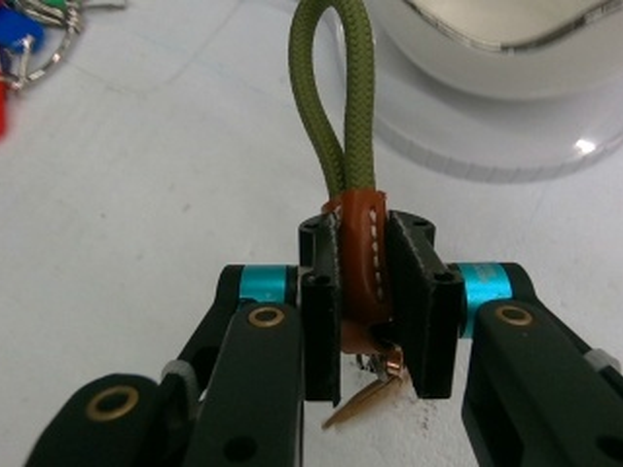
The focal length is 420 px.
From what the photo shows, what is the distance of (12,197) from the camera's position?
0.753 feet

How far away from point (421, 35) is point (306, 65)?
54mm

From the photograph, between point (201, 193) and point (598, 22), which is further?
point (201, 193)

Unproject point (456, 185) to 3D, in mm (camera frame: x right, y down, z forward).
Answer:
(70, -23, 204)

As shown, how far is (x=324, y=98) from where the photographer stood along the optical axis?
0.23 m

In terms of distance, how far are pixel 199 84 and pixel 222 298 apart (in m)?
0.19

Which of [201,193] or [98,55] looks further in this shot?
[98,55]

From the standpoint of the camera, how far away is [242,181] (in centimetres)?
21.7

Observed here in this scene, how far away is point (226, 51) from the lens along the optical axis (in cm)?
24.5

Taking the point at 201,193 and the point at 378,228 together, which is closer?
the point at 378,228

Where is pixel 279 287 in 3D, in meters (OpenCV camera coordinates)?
(-0.006, 0.011, 0.086)

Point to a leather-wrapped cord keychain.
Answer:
[349,166]

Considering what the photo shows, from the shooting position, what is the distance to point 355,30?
0.11 meters

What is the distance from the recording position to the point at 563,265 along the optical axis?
18.7 centimetres

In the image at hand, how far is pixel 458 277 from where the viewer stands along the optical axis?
0.08 metres

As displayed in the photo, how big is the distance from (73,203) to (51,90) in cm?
7.8

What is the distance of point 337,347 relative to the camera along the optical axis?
8.0 cm

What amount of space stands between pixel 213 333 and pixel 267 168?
5.92 inches
